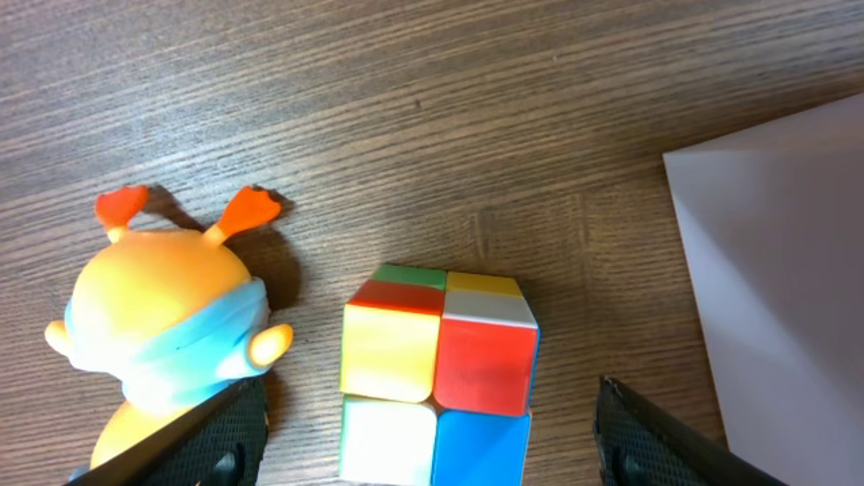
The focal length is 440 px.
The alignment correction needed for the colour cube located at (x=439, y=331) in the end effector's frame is 0.3 centimeters to the right and 0.4 centimeters up.
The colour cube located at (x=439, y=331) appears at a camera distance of 11.0 centimeters.
